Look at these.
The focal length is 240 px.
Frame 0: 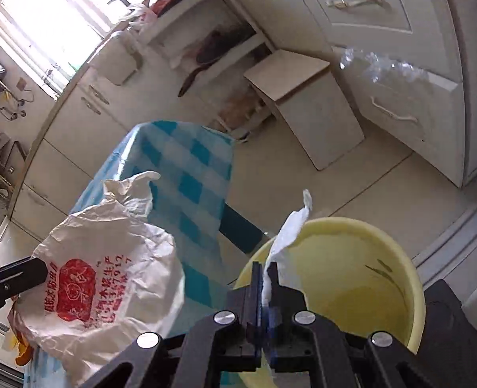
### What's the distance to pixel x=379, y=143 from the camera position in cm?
59.0

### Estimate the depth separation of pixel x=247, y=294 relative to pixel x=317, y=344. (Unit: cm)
3.6

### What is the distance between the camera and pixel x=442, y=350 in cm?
23.5

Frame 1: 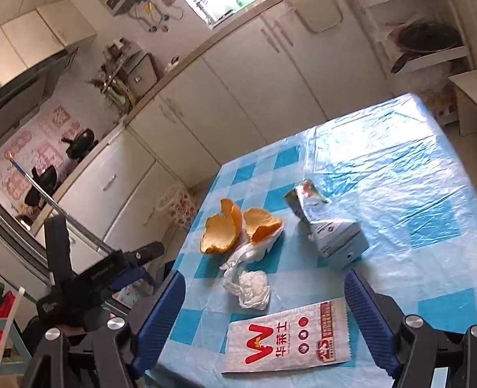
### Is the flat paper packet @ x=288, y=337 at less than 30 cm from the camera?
yes

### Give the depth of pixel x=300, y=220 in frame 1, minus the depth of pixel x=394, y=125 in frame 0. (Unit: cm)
-10.6

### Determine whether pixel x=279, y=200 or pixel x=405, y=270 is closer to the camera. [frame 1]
pixel x=405, y=270

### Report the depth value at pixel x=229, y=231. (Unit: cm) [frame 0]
61.3

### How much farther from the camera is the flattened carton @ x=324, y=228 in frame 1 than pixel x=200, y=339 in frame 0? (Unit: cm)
15.3

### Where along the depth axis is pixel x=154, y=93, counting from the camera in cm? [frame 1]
129.9

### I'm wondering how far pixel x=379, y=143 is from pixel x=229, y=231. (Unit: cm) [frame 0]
47.8

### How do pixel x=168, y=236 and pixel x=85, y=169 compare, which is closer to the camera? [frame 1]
pixel x=85, y=169

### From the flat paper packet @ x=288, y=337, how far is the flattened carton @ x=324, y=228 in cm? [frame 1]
11.6

